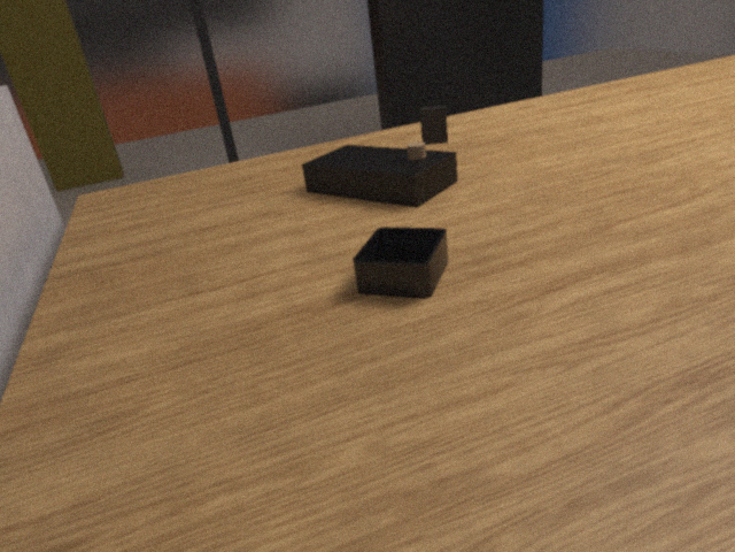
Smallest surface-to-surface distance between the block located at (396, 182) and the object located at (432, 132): 164 mm
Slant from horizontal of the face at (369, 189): 90°
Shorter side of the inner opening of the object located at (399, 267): 70 mm
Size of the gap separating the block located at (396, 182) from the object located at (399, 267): 148 mm
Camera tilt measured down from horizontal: 27°
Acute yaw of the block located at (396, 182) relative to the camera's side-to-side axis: 37°
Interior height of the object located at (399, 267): 33 mm
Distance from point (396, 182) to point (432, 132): 309 mm
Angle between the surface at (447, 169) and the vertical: 0°
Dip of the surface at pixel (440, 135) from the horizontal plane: 89°
